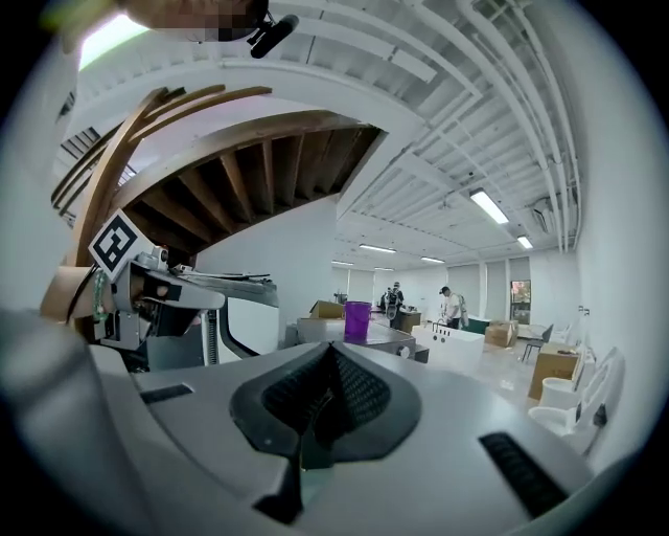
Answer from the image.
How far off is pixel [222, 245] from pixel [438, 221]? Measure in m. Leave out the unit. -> 3.872
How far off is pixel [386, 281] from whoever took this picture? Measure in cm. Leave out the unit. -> 623.5
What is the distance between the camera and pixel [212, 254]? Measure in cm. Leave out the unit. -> 161.0
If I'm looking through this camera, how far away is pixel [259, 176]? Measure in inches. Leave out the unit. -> 44.3
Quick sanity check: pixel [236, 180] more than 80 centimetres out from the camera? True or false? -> true
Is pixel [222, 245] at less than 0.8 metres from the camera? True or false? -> false
